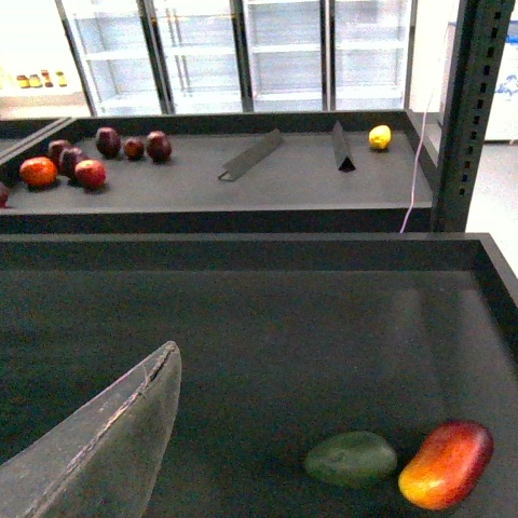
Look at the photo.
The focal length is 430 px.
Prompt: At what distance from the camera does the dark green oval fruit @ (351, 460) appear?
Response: ~453 millimeters.

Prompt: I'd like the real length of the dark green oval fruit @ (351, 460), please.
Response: ~101 millimeters.

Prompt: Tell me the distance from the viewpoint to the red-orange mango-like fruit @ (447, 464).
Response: ~442 millimeters.

